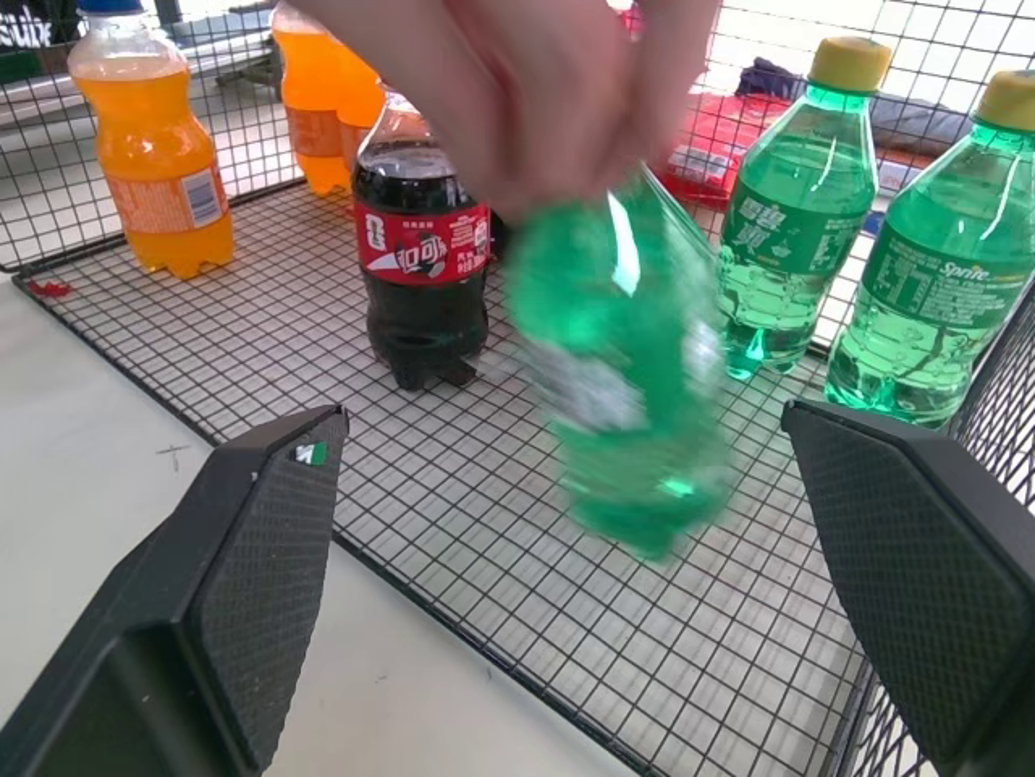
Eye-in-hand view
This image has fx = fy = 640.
[request] Compute the depth of the yellow cap at (846, 63) in camera coordinates. Reply in plain English.
[reply] Looks like 25.3 cm.
[request] In this picture, how far from the camera is the dark cola bottle? Reply in plain English.
[reply] Depth: 27.1 cm.
[request] The yellow cap at (846, 63): how wide? Reply in plain English.
[reply] It measures about 2.8 cm.
